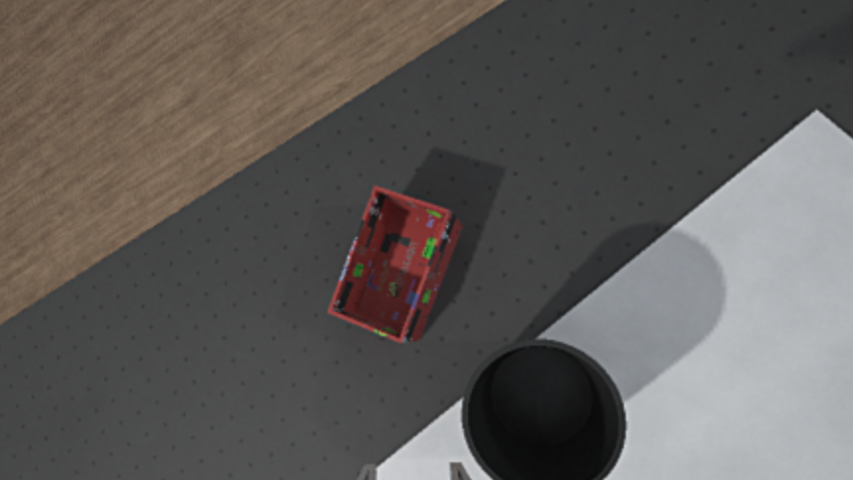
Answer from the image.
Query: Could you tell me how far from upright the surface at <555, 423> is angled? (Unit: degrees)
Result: 90
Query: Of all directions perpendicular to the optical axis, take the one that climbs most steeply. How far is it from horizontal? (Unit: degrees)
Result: 16
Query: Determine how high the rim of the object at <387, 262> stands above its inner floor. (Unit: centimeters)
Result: 5.3
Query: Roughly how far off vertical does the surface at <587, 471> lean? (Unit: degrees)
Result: 2
